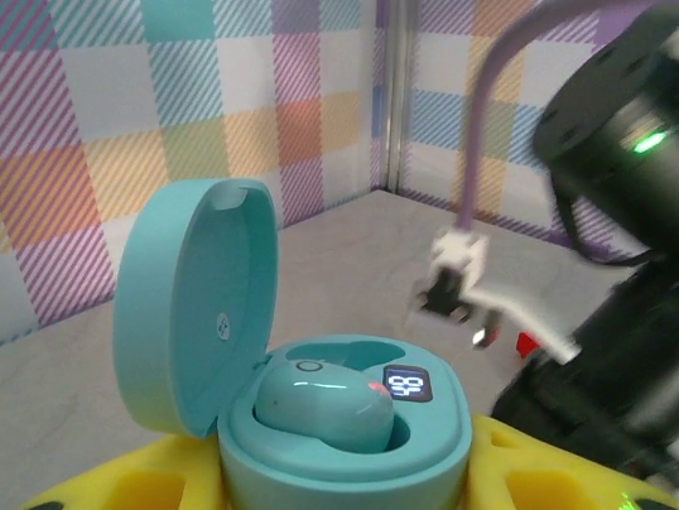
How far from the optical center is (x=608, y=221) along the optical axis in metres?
0.179

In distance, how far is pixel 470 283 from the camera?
0.723 ft

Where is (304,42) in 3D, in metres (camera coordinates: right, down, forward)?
(-0.047, -0.292, 0.681)

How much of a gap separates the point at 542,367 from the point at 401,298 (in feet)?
1.174

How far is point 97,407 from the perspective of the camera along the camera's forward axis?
0.404 m

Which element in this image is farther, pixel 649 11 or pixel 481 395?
pixel 481 395

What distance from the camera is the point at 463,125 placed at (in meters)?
0.804

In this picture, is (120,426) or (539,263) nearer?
(120,426)

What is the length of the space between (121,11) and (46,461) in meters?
0.413

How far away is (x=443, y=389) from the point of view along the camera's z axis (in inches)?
3.29

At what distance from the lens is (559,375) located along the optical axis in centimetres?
18.6

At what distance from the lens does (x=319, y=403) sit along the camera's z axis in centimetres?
6.9

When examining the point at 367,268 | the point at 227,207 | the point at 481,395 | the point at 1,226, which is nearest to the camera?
the point at 227,207

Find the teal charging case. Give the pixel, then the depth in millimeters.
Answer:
[343, 463], 61 millimeters

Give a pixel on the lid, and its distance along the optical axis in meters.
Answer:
[192, 304], 0.076 meters

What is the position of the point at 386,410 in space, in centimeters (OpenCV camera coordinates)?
(0.7, 2.2, 7.1)

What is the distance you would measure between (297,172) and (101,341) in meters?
0.376

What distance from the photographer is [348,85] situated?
777 mm

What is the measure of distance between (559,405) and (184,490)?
15.7 centimetres
